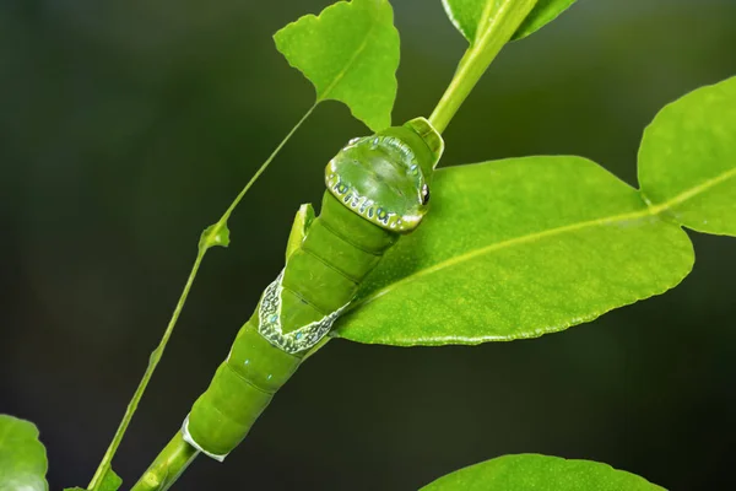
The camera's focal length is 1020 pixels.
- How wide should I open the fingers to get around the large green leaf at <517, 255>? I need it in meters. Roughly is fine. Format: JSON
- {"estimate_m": 0.02}
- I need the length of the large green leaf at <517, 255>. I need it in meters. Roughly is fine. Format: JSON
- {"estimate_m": 0.04}
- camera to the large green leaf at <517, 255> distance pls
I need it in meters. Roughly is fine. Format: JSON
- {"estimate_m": 0.11}
